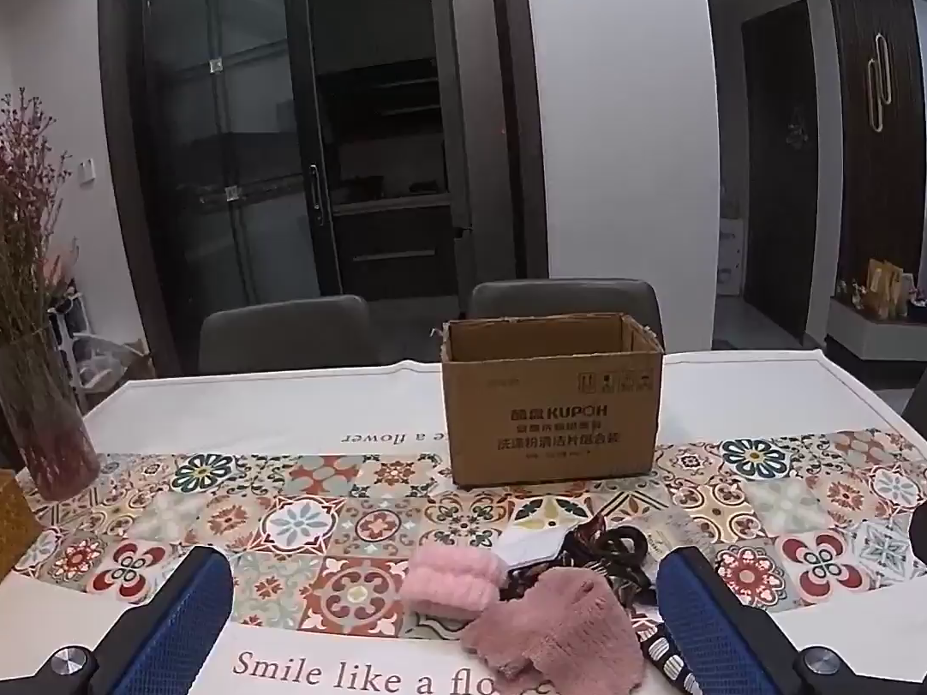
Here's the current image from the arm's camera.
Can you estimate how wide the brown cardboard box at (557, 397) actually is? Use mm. Roughly 226 mm
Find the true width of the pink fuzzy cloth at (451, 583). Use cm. Roughly 7.5 cm
